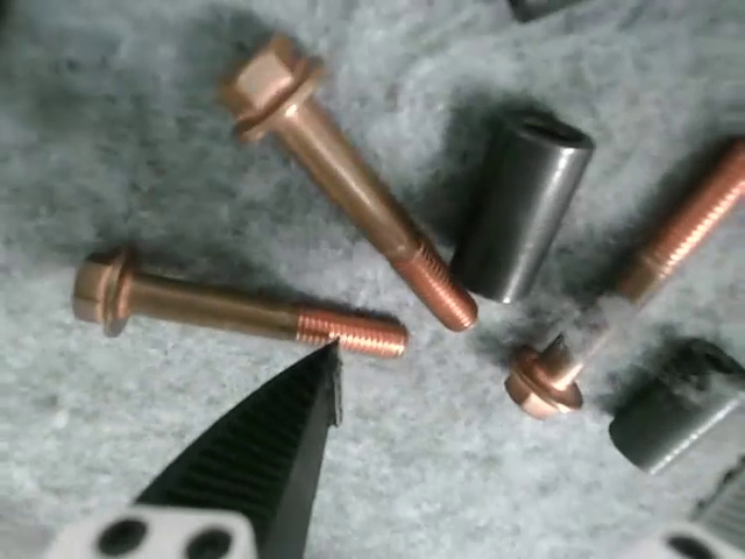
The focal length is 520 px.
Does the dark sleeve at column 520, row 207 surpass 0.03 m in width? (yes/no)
no
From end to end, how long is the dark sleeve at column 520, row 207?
about 0.036 m
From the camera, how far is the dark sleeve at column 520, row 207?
about 0.096 m
